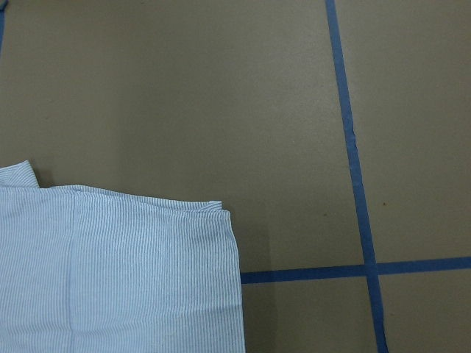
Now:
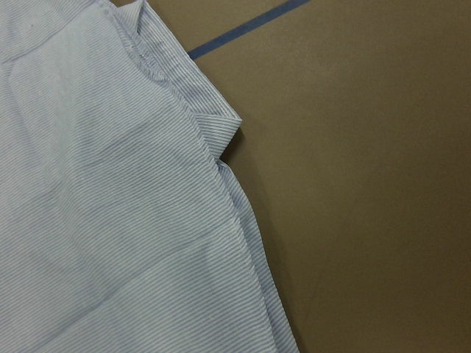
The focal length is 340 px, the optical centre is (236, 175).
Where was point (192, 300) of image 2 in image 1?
out of view
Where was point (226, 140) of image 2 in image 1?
out of view
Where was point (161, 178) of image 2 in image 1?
out of view
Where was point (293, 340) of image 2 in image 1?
out of view
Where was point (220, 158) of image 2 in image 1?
out of view
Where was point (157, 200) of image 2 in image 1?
out of view
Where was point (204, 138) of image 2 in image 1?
out of view
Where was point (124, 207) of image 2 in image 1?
out of view
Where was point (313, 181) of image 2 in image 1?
out of view
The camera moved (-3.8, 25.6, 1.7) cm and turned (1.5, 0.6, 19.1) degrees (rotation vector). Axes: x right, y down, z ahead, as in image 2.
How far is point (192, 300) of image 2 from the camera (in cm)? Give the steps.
Same point in image 1: out of view, so can't triangulate
Depth ~ 24.1 cm
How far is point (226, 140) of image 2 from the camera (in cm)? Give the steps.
Same point in image 1: out of view, so can't triangulate
Depth ~ 26.6 cm
